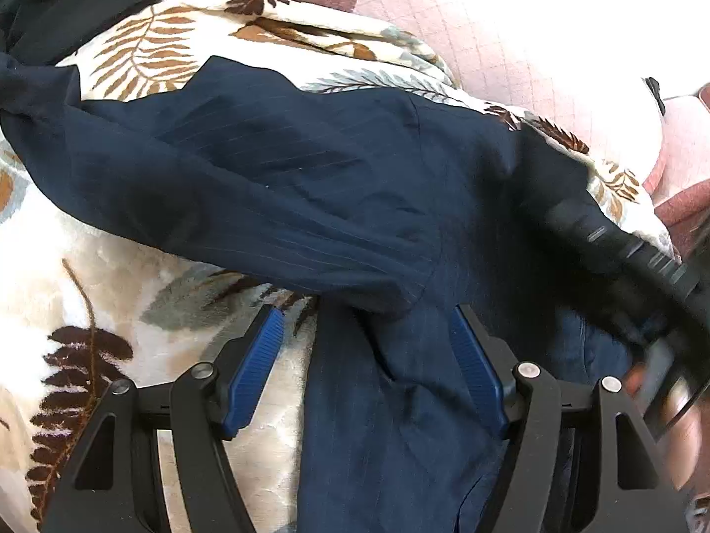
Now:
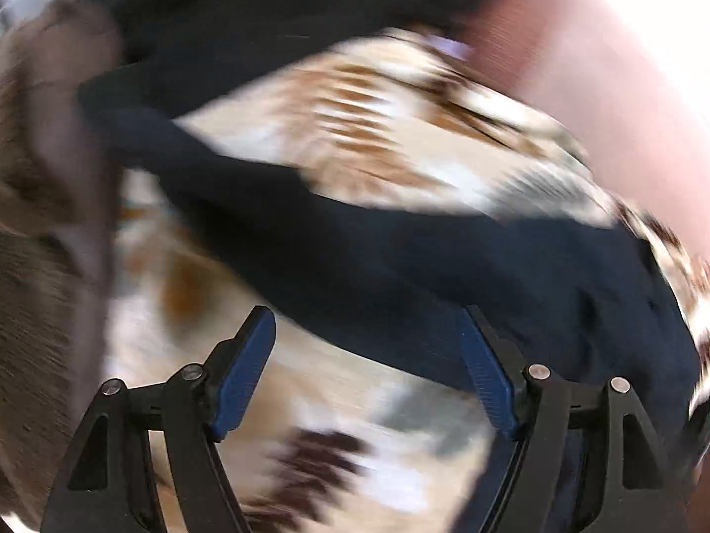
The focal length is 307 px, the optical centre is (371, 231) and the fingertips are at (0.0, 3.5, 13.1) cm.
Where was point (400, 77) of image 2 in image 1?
[211, 7]
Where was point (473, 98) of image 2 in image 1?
[285, 11]
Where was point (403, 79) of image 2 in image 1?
[214, 8]
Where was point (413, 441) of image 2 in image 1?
[186, 342]
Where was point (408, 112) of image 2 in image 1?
[213, 32]
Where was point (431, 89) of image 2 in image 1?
[241, 11]
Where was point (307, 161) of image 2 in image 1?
[110, 82]
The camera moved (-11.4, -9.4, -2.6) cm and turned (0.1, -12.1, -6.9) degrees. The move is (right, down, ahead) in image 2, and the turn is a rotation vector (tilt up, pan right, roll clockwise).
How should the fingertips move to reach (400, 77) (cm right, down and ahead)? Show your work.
Same point in image 1: (211, 7)
Lens distortion: too large to triangulate
Depth by eye ~ 27.2 cm
Right of the camera ~ 2.9 cm
Down from the camera ~ -15.1 cm
From the fingertips = (right, down, depth) - fingertips = (2.9, -15.1, 27.2) - (0.0, 3.5, 13.1) = (2.9, -18.6, 14.1) cm
Between the fingers? no
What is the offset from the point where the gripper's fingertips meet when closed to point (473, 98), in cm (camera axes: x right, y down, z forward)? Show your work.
Same point in image 1: (285, 11)
Lens distortion: too large to triangulate
Depth by eye ~ 28.6 cm
Right of the camera ~ 10.8 cm
Down from the camera ~ -13.9 cm
From the fingertips = (right, down, depth) - fingertips = (10.8, -13.9, 28.6) - (0.0, 3.5, 13.1) = (10.8, -17.4, 15.5) cm
Between the fingers? no
